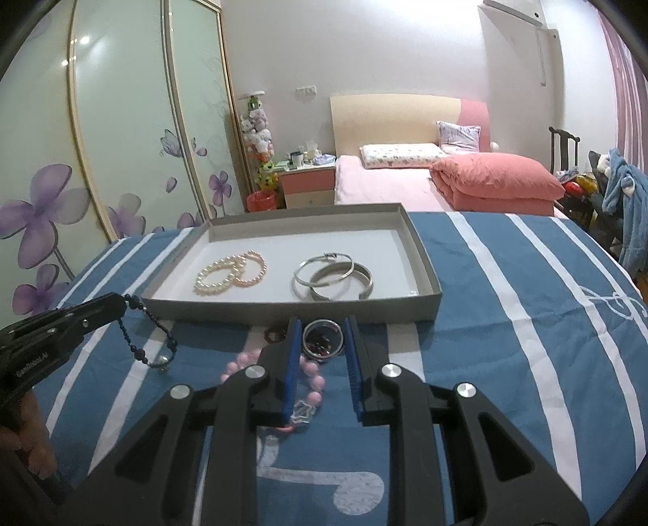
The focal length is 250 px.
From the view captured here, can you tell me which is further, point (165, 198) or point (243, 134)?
point (243, 134)

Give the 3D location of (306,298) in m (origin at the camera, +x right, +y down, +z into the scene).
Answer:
(-0.018, 0.036, 0.260)

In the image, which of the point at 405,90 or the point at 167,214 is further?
the point at 405,90

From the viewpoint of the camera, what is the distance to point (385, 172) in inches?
61.57

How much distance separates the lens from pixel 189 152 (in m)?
1.321

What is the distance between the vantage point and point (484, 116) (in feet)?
5.293

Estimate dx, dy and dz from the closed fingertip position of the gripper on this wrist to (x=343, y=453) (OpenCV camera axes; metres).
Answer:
(0.012, 0.090, 0.001)

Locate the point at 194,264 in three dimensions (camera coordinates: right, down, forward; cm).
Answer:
(-19.7, 0.0, 34.6)

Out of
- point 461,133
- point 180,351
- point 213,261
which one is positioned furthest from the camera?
point 461,133

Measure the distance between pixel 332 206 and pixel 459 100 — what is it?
2196 millimetres

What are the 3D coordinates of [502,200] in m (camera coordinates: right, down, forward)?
(0.857, -0.301, 0.937)

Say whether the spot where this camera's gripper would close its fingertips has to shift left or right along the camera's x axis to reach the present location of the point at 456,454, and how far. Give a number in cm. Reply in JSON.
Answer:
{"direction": "right", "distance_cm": 3.5}

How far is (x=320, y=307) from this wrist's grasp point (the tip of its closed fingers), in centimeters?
7.8

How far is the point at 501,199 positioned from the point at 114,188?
1.799 m

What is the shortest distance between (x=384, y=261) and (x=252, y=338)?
0.176 m

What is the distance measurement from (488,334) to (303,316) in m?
0.174

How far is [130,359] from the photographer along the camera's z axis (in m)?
0.202

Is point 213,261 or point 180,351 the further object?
point 213,261

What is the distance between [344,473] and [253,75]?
2482 millimetres

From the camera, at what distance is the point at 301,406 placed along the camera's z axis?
0.156 meters

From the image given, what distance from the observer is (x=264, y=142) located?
189.4 centimetres

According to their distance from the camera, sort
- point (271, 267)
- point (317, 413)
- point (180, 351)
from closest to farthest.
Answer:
1. point (317, 413)
2. point (180, 351)
3. point (271, 267)

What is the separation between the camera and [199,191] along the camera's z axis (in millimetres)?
1486

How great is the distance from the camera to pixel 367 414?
0.062 meters

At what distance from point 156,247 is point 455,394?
531 millimetres

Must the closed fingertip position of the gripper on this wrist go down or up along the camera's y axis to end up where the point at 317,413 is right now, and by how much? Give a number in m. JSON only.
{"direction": "down", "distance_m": 0.072}

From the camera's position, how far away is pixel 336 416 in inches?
6.08
